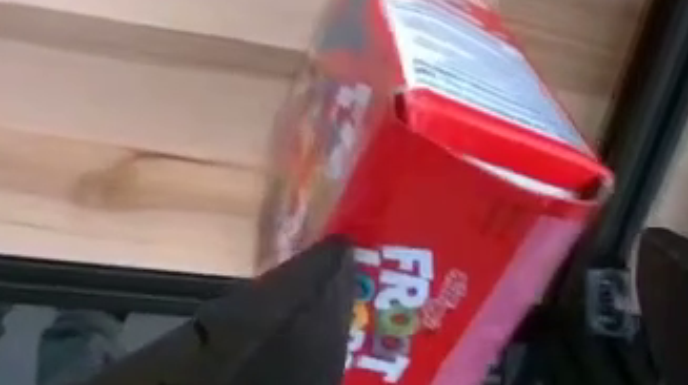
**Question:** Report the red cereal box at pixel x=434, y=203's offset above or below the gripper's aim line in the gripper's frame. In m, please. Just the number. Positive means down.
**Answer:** -0.007

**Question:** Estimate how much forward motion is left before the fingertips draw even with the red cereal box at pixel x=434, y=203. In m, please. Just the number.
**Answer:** 0.006

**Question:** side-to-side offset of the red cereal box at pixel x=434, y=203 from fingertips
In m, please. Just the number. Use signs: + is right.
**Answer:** -0.009

